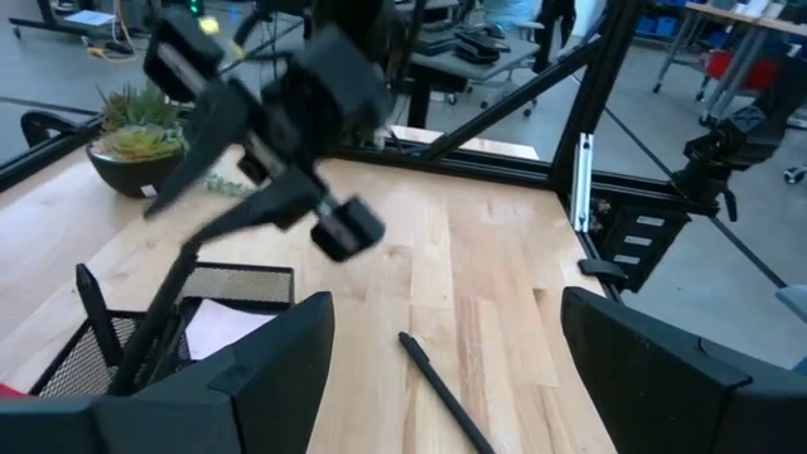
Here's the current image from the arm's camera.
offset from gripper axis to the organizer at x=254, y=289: Left: 149 mm, down: 120 mm.
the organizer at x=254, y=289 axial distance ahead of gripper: 231 mm.
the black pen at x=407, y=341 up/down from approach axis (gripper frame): Down: 164 mm.
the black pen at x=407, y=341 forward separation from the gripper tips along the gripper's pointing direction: 217 mm.
